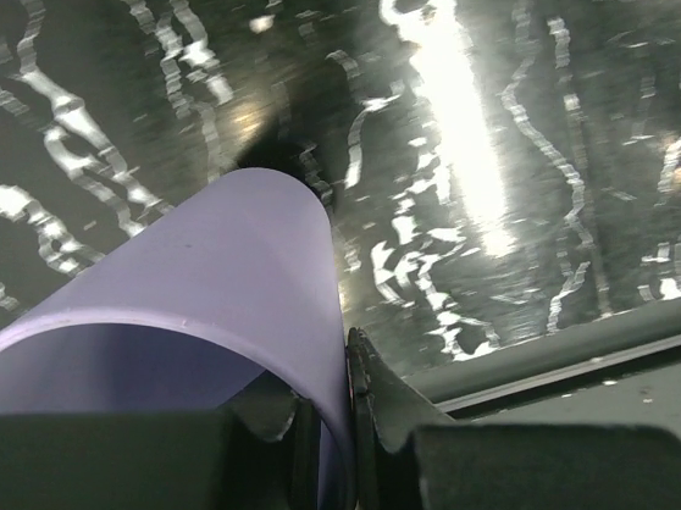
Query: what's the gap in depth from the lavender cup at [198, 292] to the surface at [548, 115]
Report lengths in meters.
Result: Measured from the camera, the surface at [548, 115] sits behind the lavender cup at [198, 292] by 0.121 meters.
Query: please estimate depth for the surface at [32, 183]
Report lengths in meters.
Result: The estimated depth of the surface at [32, 183] from the camera is 0.234 meters.
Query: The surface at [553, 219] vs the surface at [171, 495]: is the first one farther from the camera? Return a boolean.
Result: True
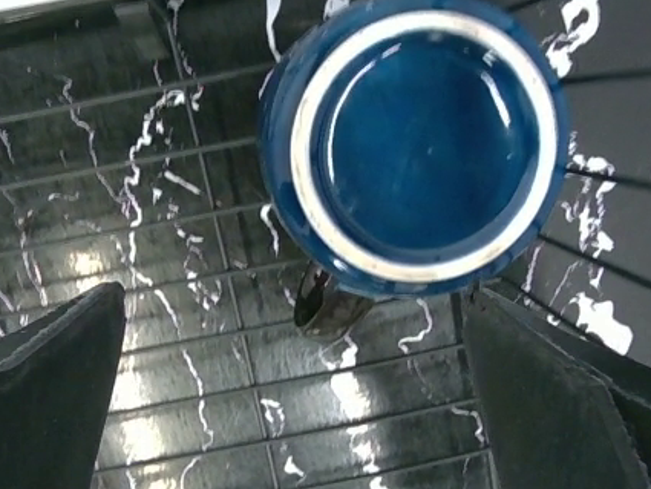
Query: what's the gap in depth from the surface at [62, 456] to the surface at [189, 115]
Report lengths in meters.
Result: Measured from the camera, the surface at [189, 115] sits behind the surface at [62, 456] by 0.143 meters.
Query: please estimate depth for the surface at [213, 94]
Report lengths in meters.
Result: The estimated depth of the surface at [213, 94] from the camera is 0.252 meters.
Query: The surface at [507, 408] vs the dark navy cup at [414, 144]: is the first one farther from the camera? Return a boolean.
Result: False
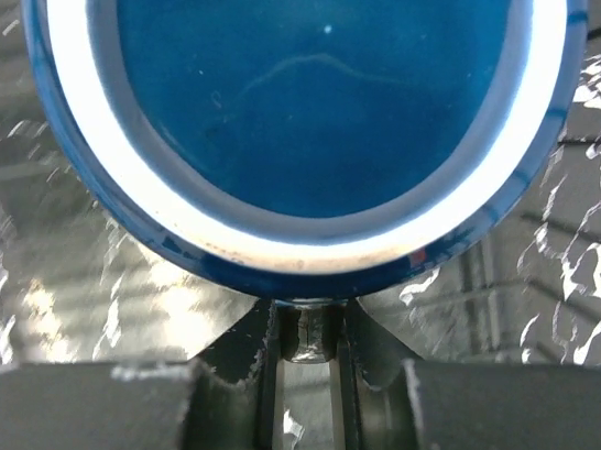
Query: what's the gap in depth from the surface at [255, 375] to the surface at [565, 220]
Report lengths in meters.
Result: Measured from the camera, the surface at [565, 220] sits behind the surface at [255, 375] by 0.110 meters.
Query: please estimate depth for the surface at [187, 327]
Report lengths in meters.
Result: The estimated depth of the surface at [187, 327] from the camera is 0.187 meters.
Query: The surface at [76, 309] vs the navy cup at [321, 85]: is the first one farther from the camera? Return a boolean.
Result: True
